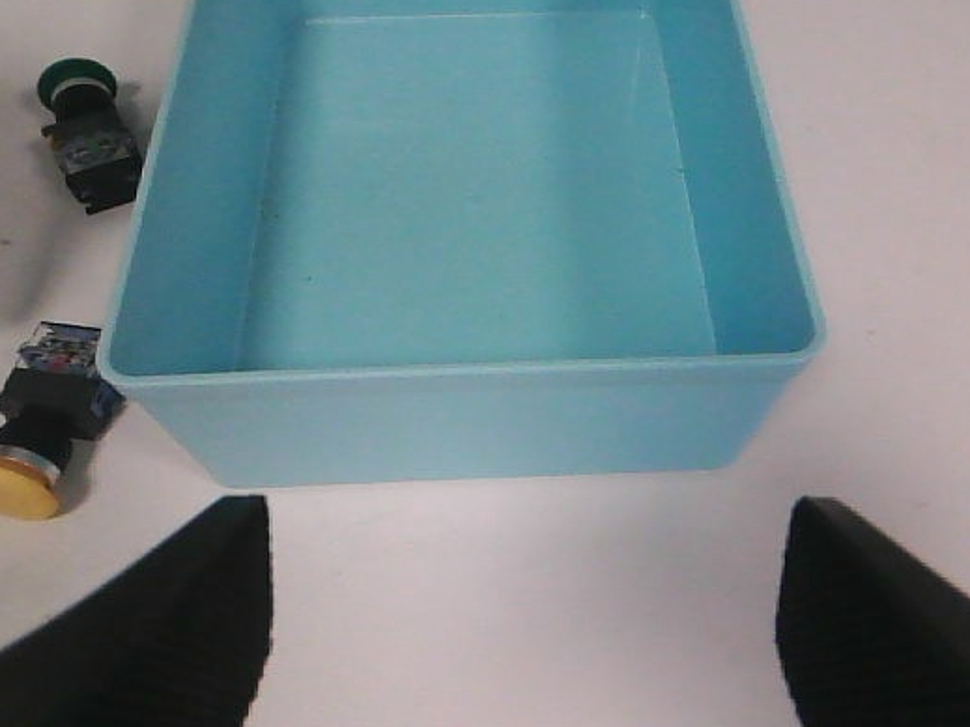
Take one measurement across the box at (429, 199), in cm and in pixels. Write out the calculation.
Physical span ~ 23.6 cm
Edges: (139, 199), (785, 199)
Span in the image = 785 - 139 = 646 px
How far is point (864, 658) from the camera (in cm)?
9.4
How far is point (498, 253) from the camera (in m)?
0.45
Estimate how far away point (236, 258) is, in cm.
42.8
